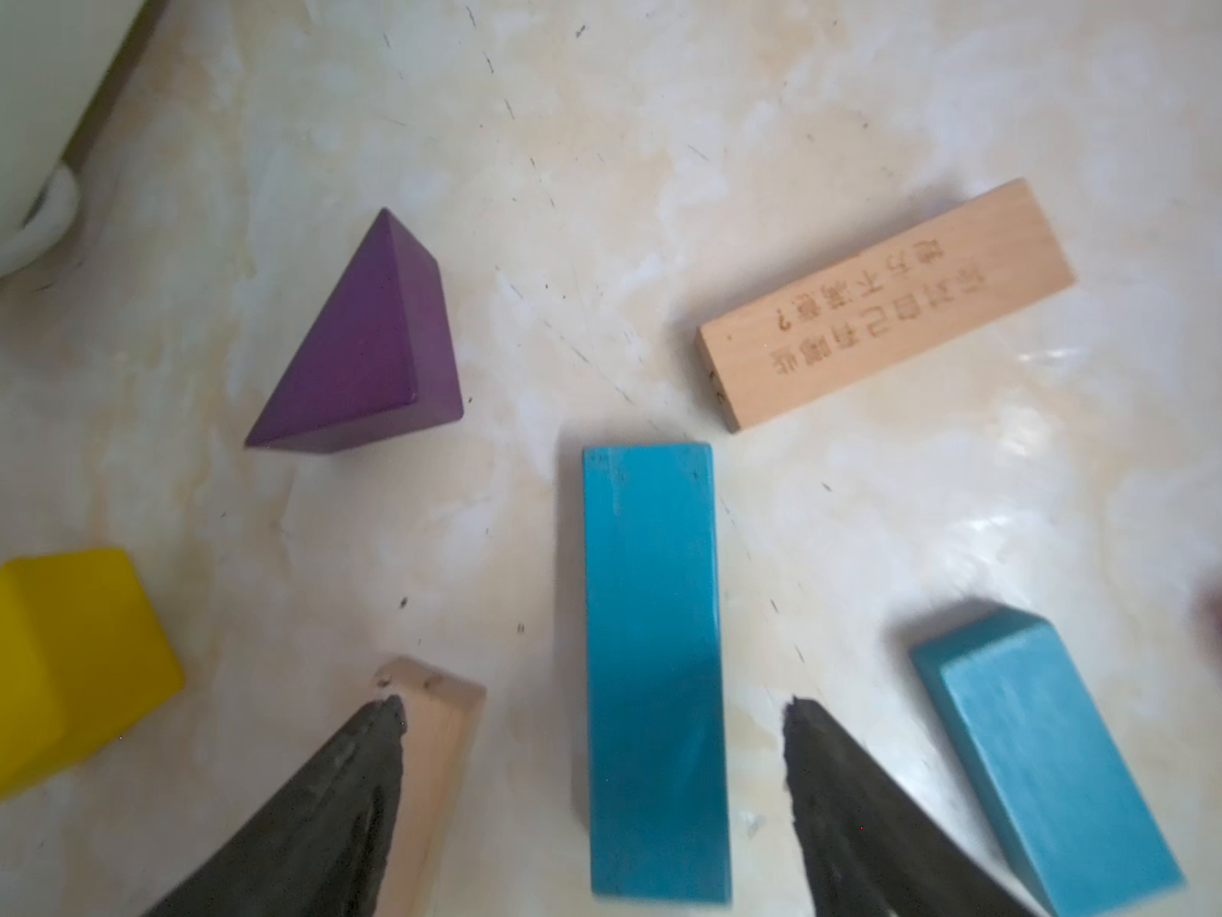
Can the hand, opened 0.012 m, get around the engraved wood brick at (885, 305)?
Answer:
no
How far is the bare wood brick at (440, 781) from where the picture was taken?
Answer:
Looks like 0.110 m.
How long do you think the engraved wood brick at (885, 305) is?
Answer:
Around 0.076 m long.
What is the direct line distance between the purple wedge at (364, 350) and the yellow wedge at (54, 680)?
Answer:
About 0.095 m, straight-line.
